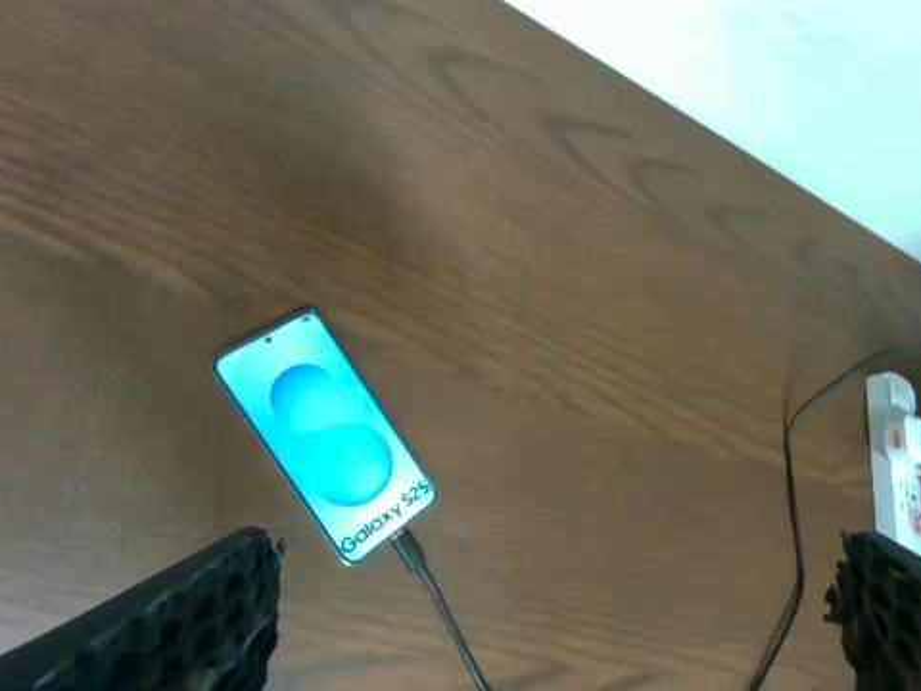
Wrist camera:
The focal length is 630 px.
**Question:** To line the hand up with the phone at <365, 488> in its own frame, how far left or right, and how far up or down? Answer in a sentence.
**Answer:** The sideways and vertical offset from the gripper's axis to the phone at <365, 488> is 116 mm left and 173 mm down.

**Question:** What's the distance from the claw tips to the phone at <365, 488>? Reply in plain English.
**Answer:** Straight-line range from the fingertips to the phone at <365, 488>: 312 mm.

